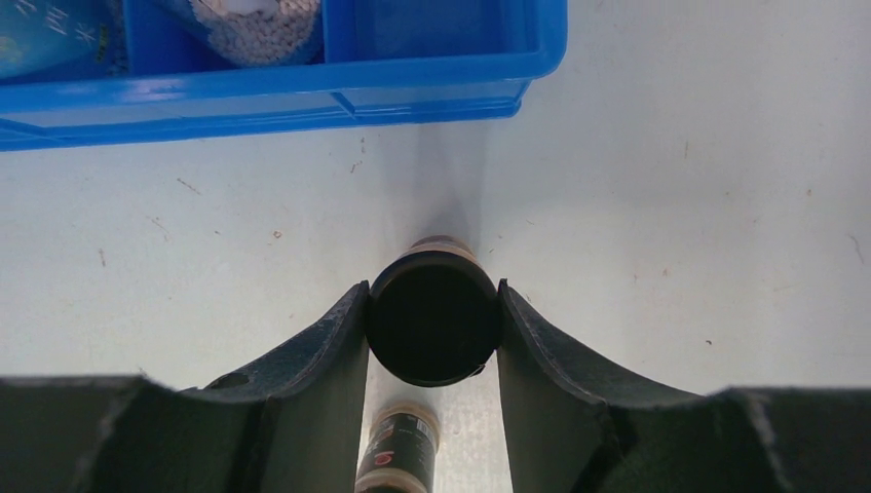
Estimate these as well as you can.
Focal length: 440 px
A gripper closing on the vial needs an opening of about 40 millimeters.
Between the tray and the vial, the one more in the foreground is the vial.
